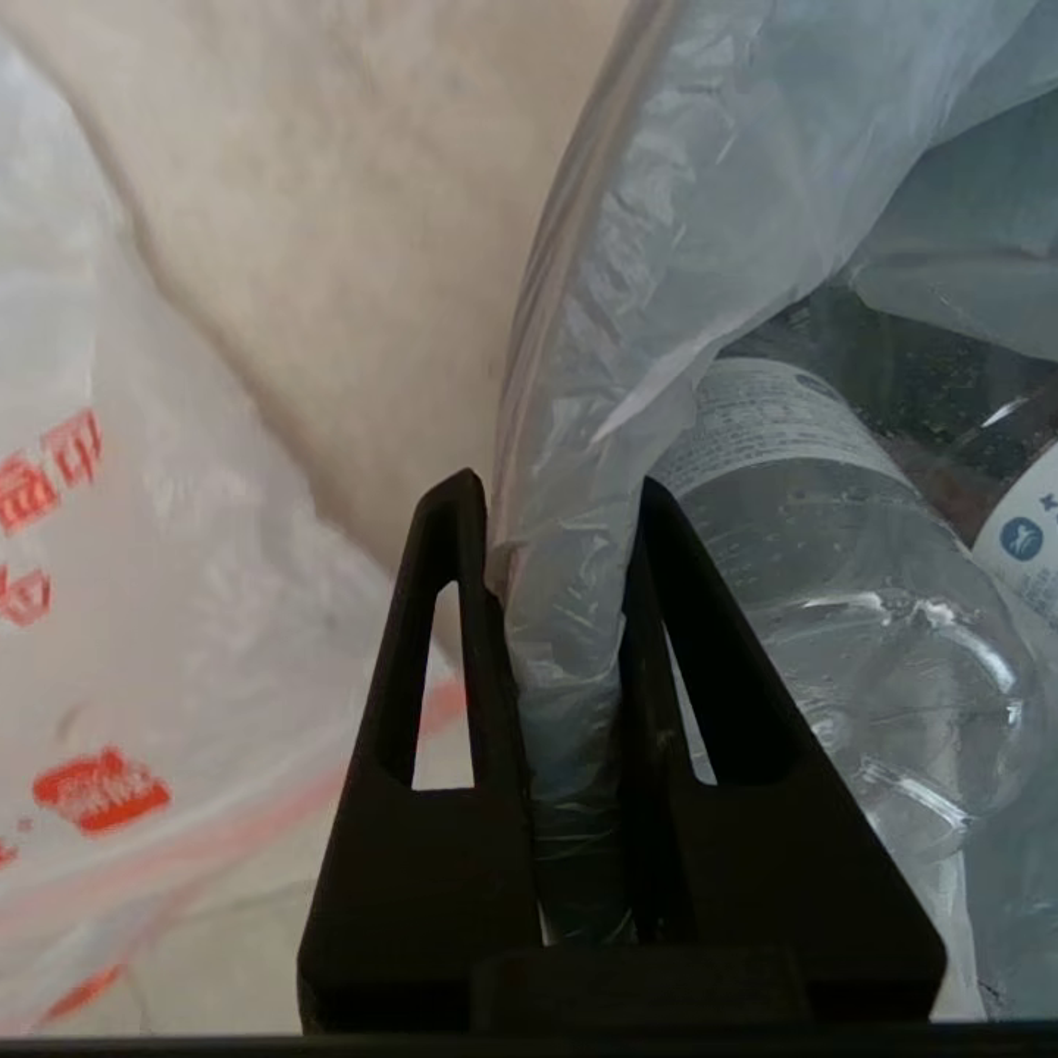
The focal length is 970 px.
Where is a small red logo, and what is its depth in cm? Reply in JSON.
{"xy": [100, 791], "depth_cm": 33.5}
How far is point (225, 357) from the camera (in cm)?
38.7
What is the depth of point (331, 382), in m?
0.393
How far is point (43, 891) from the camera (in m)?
0.352
